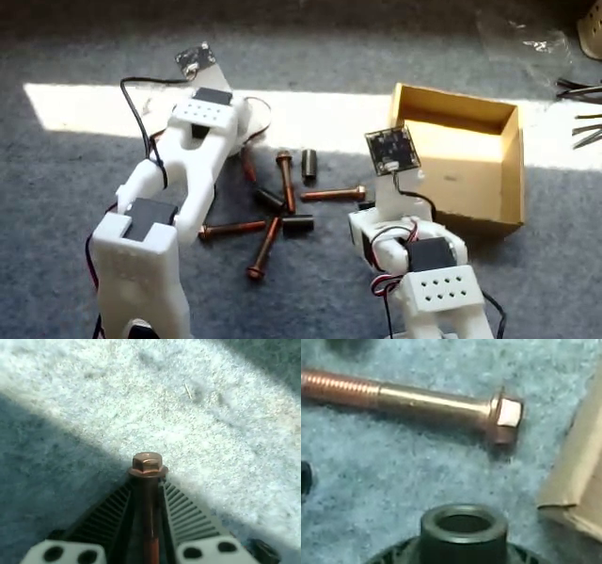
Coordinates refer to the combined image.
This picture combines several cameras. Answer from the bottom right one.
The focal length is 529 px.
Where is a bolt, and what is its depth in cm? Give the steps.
Pixel: (408, 399)
Endpoints: (301, 370), (518, 424)
Span in pixels = sqrt((518 - 301)**2 + (424 - 370)**2) = 224 px
True span ~ 7.3 cm
Distance = focal length * true span / span in pixels = 529 * 7.3 / 224 = 17.2 cm
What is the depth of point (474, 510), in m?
0.12
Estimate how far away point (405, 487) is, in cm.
17.1
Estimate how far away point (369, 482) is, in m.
0.17
